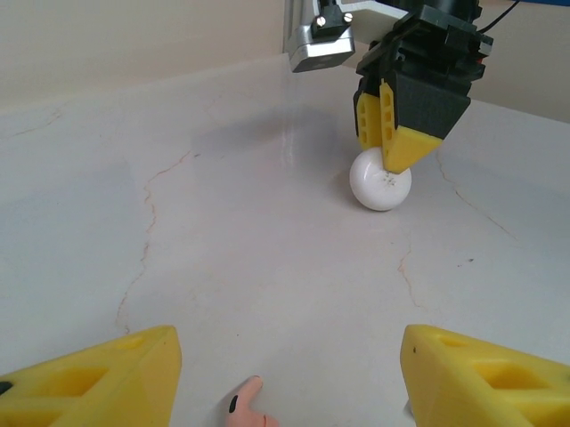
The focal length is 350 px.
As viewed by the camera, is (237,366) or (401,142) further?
(401,142)

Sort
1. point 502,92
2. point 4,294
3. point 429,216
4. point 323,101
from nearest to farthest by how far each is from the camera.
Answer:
point 4,294, point 429,216, point 323,101, point 502,92

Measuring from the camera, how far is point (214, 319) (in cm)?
18.7

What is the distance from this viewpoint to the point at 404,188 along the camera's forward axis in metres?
0.268

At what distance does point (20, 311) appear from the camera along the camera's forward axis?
18.4 cm

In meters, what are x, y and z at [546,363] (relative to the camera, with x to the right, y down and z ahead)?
(0.050, 0.029, 0.066)

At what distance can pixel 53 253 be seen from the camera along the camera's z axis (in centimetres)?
22.0

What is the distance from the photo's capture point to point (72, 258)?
0.713 ft

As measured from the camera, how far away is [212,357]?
6.69 inches

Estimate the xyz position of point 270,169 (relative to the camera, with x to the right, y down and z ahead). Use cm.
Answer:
(-1.4, -3.8, 32.0)

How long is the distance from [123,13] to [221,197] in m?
0.362

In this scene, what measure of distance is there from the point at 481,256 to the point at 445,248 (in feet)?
0.078

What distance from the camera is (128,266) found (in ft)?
0.704

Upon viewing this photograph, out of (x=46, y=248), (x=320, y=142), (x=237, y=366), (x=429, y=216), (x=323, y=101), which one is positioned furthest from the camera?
(x=323, y=101)

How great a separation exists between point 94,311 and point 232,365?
0.268 feet

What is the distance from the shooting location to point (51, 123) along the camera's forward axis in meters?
0.373

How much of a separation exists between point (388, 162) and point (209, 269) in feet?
0.484

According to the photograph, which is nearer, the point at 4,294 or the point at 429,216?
the point at 4,294

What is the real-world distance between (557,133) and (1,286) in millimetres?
571

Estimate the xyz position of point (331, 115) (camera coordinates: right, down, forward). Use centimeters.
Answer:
(5.7, -12.1, 43.8)

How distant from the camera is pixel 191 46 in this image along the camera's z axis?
1.875ft

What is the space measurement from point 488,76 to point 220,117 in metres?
0.428

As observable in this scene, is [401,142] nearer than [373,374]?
No
